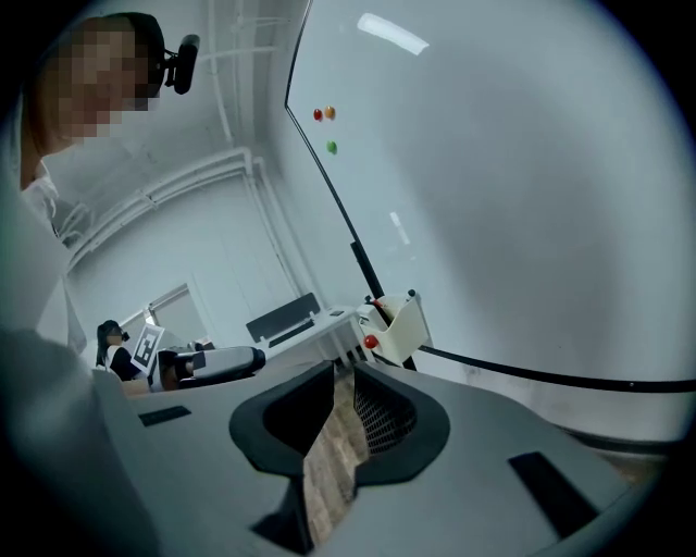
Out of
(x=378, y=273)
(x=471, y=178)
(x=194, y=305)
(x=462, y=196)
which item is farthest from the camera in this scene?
(x=194, y=305)

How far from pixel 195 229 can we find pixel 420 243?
2.414m

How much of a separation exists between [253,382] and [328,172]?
47.4 cm

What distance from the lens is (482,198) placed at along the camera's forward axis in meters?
0.148

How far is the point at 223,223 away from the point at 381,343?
2232 millimetres

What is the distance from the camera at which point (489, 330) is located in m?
0.201

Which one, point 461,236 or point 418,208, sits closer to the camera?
point 461,236

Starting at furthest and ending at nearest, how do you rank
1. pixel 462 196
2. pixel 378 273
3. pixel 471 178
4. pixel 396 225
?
pixel 378 273, pixel 396 225, pixel 462 196, pixel 471 178

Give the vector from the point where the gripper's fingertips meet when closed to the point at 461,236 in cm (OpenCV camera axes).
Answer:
(16.7, -11.0, 8.7)

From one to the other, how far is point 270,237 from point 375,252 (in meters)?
1.835

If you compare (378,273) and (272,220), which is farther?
(272,220)

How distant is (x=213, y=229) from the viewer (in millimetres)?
1640

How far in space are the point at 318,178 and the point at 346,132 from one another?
1.079 metres

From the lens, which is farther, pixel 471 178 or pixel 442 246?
pixel 442 246

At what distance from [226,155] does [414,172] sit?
230.2 centimetres

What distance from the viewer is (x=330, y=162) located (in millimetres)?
374

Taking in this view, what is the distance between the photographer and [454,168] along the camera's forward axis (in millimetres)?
159

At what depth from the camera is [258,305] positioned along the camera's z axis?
68.60 inches

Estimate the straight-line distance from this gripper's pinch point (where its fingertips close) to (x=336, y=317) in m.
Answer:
1.372

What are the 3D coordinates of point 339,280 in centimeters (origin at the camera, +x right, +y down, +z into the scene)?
(-5.3, 2.0, 169.1)

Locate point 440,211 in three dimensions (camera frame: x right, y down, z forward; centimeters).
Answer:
(13.7, -9.5, 20.5)

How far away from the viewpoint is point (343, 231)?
47.81 inches

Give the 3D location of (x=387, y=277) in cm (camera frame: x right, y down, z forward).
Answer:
(10.3, -0.1, 38.9)

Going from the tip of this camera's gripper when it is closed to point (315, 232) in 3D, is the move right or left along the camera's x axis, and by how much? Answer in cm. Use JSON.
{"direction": "left", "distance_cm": 31.0}

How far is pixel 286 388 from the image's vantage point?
0.221ft

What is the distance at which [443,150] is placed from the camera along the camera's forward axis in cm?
15.7

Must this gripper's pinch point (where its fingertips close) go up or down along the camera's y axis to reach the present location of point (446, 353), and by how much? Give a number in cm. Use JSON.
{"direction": "down", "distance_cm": 11.3}
